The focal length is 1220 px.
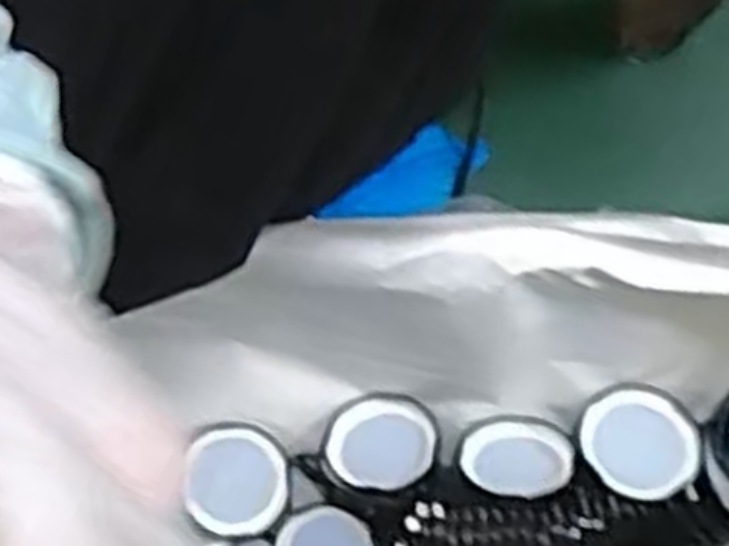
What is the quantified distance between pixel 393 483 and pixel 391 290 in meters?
0.127

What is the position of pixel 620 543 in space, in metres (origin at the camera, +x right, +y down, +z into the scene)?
(0.139, 0.149, 0.715)

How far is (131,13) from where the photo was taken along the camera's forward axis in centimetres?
49.4

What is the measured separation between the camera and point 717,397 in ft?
2.418

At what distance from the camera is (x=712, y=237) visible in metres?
0.608

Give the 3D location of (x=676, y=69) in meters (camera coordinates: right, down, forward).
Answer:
(0.205, -0.137, 0.838)

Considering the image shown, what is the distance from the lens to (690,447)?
71.7 centimetres

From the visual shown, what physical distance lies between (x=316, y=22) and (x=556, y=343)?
0.279 m

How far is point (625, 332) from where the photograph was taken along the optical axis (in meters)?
0.697

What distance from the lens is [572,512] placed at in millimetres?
715

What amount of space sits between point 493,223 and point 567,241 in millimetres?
37

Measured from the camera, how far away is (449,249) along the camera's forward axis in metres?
0.608

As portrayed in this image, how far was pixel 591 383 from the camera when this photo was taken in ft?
2.372

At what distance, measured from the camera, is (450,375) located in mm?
691

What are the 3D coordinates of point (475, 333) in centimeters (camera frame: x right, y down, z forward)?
(5.7, 3.1, 65.5)

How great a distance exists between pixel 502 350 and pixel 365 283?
0.094 metres

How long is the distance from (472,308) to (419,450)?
4.31 inches
